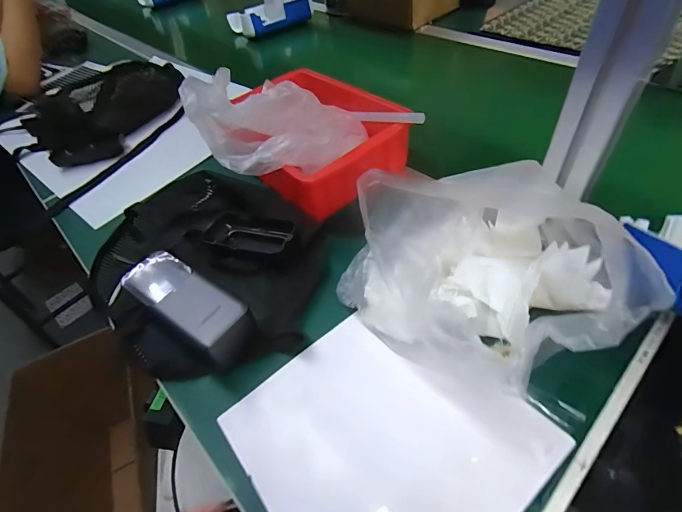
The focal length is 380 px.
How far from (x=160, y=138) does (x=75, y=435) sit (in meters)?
0.554

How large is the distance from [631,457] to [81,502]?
0.905 m

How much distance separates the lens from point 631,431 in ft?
0.906

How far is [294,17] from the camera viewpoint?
90.8cm

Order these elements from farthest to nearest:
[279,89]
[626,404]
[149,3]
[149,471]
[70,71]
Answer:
[149,3]
[70,71]
[149,471]
[279,89]
[626,404]

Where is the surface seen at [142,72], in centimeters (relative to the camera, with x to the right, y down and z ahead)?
(-37.5, -34.6, 71.8)

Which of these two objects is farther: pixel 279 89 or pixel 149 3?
pixel 149 3

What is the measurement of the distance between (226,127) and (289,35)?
2.247 ft

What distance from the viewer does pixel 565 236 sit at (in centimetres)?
29.7

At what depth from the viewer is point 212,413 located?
321mm

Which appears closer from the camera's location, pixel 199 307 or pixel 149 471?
pixel 199 307

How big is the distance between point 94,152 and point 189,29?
819 mm

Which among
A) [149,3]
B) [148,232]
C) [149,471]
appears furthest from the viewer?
[149,3]

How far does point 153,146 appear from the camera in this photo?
0.633m

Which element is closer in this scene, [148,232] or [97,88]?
[148,232]

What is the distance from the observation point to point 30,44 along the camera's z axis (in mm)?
787

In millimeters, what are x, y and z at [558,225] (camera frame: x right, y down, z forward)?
(175, -24, 300)

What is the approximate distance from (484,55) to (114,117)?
943 mm

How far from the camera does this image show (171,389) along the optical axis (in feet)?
1.132

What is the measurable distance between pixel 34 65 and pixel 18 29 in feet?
0.235

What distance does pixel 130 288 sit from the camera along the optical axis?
35.0 centimetres

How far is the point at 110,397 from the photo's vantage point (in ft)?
2.360

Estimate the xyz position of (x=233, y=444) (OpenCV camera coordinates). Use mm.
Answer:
(-85, 150, 301)
